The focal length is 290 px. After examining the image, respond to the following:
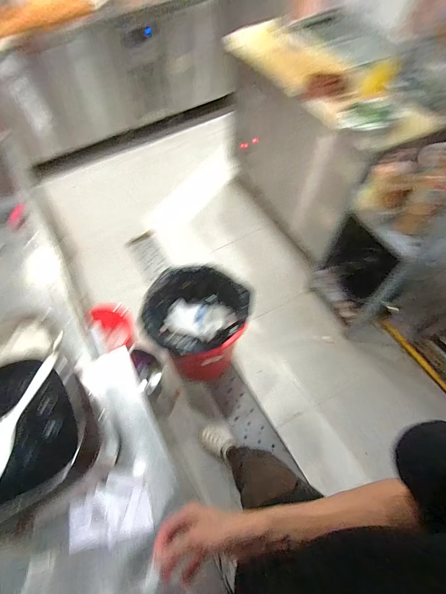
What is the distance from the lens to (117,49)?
2238mm

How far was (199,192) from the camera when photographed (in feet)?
7.08

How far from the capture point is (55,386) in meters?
0.46

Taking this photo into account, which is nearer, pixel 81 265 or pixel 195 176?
pixel 81 265

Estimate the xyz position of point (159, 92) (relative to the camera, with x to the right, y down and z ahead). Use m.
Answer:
(-0.507, -1.537, 2.440)

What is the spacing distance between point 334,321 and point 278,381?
478 mm

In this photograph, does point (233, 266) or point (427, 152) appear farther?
point (233, 266)

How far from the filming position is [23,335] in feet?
2.52

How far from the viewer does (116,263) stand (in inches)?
76.07

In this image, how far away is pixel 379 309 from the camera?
1647 mm

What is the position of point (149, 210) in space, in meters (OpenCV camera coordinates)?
(-0.522, -0.580, 2.090)

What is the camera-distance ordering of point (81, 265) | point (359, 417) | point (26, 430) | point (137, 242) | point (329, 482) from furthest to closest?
point (137, 242) > point (81, 265) > point (359, 417) > point (329, 482) > point (26, 430)

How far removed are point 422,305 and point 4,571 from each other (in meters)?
1.84

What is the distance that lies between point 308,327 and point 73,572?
1442 millimetres

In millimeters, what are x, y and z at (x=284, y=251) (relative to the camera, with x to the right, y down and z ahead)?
(382, -274, 1988)

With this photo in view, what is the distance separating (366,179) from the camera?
1.29m

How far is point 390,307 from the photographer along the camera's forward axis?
1508 millimetres

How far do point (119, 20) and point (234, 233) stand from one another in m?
1.55

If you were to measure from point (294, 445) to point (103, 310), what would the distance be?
1.18m

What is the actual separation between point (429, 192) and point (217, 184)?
54.30 inches

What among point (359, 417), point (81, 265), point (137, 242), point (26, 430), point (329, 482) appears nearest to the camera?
point (26, 430)

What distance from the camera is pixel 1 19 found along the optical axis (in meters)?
1.93

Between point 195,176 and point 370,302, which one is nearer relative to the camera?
point 370,302
